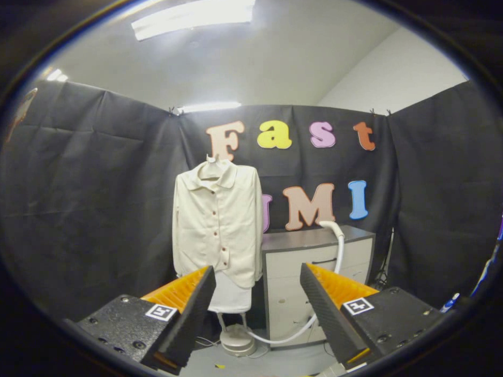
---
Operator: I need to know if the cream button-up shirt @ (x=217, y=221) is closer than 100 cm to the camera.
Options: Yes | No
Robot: Yes
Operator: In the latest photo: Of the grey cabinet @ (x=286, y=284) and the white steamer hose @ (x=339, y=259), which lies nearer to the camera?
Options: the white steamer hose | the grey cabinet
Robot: the white steamer hose
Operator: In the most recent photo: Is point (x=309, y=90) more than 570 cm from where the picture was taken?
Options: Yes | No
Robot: No
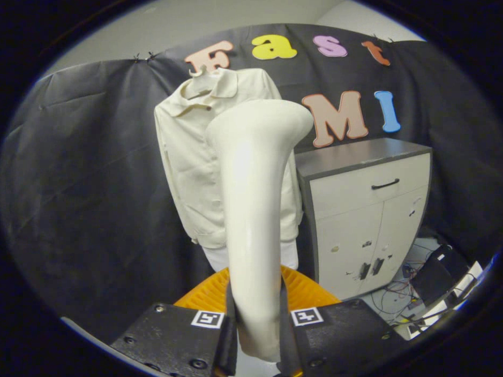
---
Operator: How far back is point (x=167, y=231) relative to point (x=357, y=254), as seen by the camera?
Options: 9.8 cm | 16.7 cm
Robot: 9.8 cm
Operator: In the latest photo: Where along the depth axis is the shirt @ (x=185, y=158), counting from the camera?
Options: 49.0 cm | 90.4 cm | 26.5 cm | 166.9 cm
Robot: 49.0 cm
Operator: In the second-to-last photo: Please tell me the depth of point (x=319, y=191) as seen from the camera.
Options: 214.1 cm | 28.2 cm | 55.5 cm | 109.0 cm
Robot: 109.0 cm
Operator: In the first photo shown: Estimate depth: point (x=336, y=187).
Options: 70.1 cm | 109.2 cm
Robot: 109.2 cm
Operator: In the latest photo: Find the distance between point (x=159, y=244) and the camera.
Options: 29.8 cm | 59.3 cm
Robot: 59.3 cm
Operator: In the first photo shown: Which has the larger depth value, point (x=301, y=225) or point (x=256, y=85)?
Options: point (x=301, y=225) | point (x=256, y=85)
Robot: point (x=256, y=85)
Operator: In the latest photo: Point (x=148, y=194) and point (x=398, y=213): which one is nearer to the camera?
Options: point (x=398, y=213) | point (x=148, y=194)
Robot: point (x=398, y=213)
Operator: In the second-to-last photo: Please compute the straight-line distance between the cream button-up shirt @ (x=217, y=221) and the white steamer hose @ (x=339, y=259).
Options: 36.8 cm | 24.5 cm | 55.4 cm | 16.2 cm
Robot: 55.4 cm
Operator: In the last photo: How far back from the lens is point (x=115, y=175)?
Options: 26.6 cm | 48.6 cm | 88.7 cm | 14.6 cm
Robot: 48.6 cm
